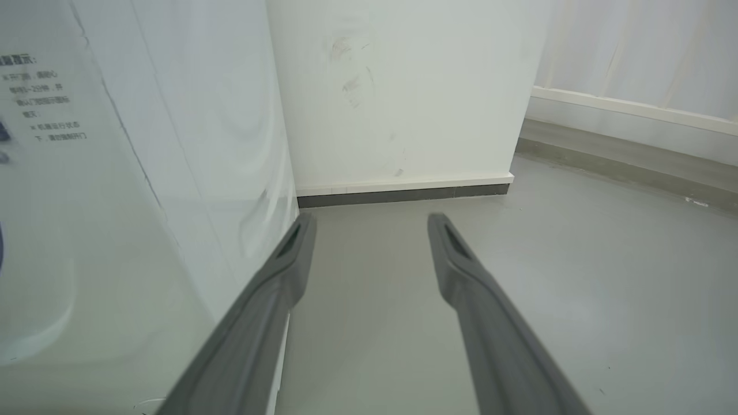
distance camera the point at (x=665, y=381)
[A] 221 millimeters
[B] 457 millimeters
B
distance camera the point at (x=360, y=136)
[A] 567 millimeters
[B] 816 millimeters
B
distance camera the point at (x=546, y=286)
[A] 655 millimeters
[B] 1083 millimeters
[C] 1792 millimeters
A
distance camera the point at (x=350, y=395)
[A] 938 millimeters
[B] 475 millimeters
B
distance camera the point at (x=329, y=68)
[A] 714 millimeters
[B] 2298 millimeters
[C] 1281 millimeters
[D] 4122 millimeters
A
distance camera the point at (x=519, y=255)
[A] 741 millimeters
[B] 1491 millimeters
A
